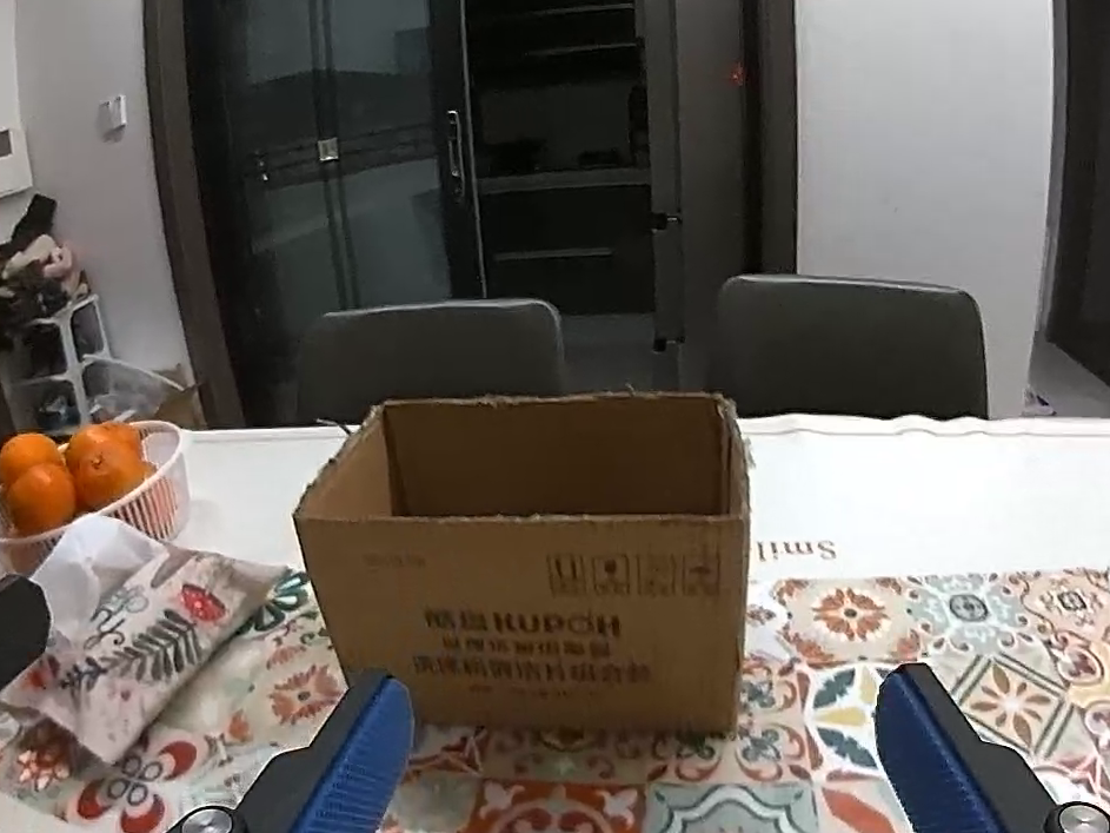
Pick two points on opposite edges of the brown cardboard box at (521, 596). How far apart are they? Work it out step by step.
Real size ≈ 20.2 cm
Edge pixels: (521, 400), (521, 726)
Size in the image = 726 - 400 = 326 px
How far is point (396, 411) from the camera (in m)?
0.462
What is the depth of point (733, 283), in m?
0.928
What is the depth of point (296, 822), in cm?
7.8
